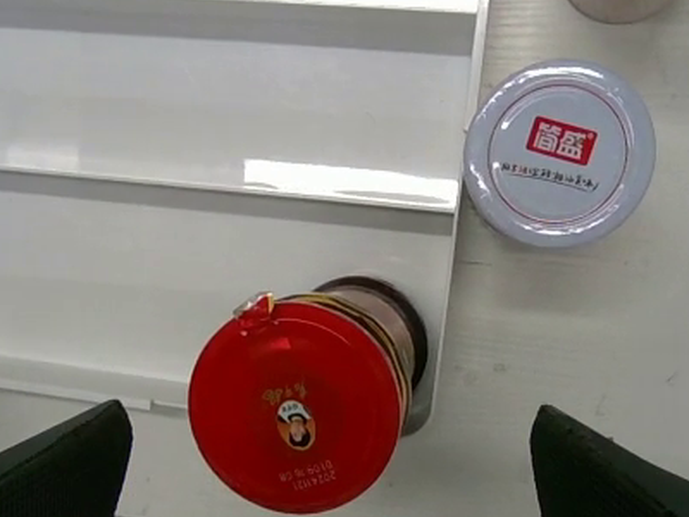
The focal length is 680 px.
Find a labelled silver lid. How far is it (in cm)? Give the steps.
Location: (560, 142)
Edges: (465, 154), (655, 154)
Size in pixels = 655 - 465 = 190 px
Real size ≈ 6.0 cm
Distance from the camera = focal length × real size / size in pixels = 680 × 6.0 / 190 = 21.5 cm
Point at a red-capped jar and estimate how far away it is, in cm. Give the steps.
Location: (300, 388)
Edges: (202, 351), (403, 422)
Size in pixels = √((403 - 202)² + (422 - 351)²) = 213 px
Real size ≈ 6.3 cm
Distance from the camera = focal length × real size / size in pixels = 680 × 6.3 / 213 = 20.1 cm
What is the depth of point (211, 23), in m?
0.319
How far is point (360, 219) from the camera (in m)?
0.324
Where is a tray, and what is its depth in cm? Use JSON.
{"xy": [167, 121], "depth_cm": 33.1}
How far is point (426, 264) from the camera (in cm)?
32.2
